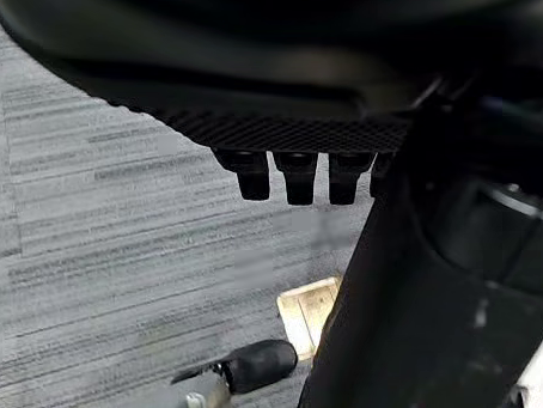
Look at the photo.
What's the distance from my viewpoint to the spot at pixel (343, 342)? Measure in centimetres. It's about 6.0 cm away.
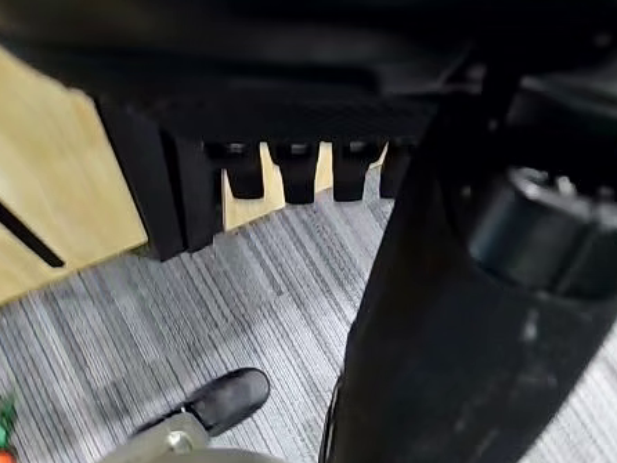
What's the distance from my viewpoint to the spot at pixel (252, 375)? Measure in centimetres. It's about 62.1 cm away.
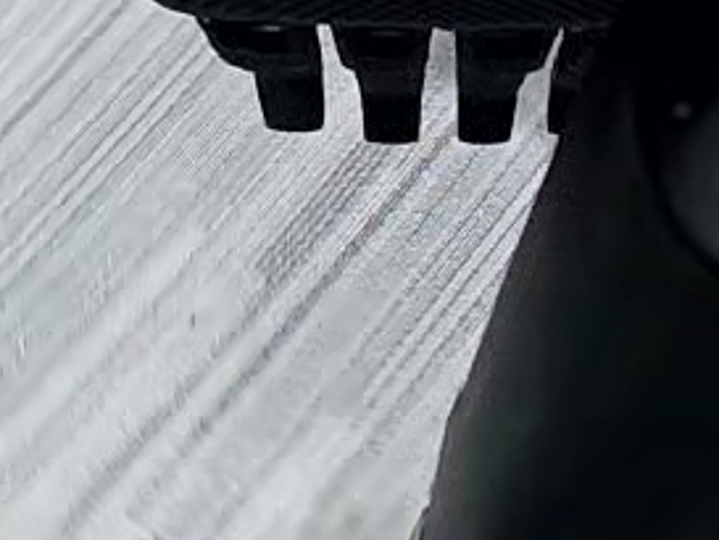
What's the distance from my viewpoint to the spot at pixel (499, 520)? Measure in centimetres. It's about 6.7 cm away.
